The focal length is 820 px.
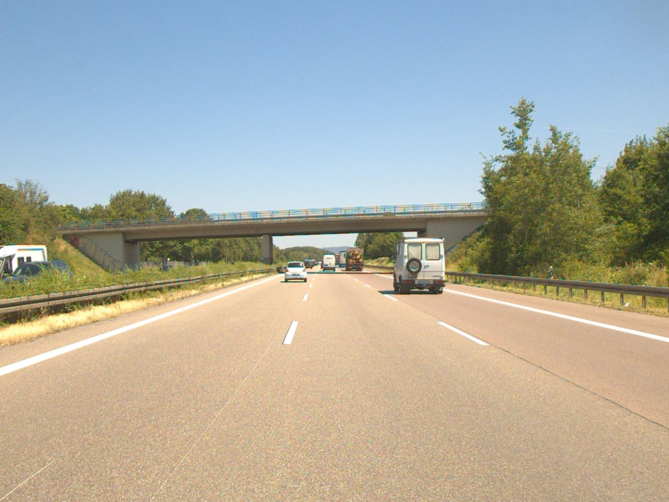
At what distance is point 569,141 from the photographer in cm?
5752

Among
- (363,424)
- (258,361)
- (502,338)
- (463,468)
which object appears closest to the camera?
(463,468)

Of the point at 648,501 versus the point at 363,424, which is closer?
the point at 648,501

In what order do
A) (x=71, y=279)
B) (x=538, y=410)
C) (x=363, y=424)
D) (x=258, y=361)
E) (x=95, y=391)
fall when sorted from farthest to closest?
(x=71, y=279), (x=258, y=361), (x=95, y=391), (x=538, y=410), (x=363, y=424)

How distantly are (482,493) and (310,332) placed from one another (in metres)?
12.5

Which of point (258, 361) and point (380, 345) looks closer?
point (258, 361)

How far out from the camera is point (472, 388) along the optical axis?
9.95 meters

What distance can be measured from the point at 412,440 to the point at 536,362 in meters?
5.97

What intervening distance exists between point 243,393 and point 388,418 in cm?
217

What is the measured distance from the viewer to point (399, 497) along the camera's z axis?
211 inches

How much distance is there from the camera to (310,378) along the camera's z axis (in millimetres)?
10622

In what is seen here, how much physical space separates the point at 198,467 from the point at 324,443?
127 centimetres

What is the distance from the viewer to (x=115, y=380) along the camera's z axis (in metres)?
10.7

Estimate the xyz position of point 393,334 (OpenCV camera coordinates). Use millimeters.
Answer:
(1266, 1693, 17420)

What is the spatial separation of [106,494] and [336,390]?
4709 millimetres

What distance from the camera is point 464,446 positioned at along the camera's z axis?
6.84m

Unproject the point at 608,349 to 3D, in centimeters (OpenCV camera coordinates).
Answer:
(480, 165, 1429)

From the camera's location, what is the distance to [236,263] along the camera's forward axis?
74377 millimetres

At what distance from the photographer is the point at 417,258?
38341 millimetres

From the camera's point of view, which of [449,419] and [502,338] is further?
[502,338]

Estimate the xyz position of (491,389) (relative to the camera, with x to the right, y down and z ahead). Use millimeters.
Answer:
(1925, 1617, 10022)

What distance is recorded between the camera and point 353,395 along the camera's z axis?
9312 millimetres

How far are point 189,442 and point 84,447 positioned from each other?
0.86 m
